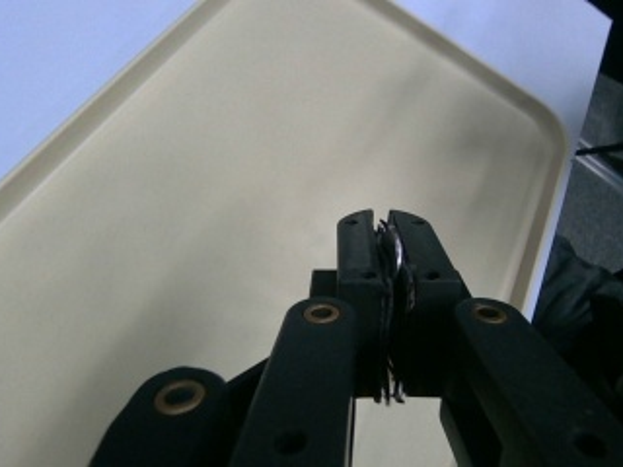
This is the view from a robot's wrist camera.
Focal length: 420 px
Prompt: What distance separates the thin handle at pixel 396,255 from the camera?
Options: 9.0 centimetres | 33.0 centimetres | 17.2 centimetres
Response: 9.0 centimetres

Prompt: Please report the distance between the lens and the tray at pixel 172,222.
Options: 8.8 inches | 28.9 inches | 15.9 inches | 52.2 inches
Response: 8.8 inches

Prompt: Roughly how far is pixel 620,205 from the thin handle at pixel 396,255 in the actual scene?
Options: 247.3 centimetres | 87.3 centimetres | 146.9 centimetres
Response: 146.9 centimetres

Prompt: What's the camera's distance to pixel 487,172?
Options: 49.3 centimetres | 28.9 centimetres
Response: 28.9 centimetres

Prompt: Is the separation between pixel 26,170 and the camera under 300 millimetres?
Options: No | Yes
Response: Yes

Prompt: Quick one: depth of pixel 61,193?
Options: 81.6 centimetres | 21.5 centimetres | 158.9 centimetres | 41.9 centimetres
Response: 21.5 centimetres

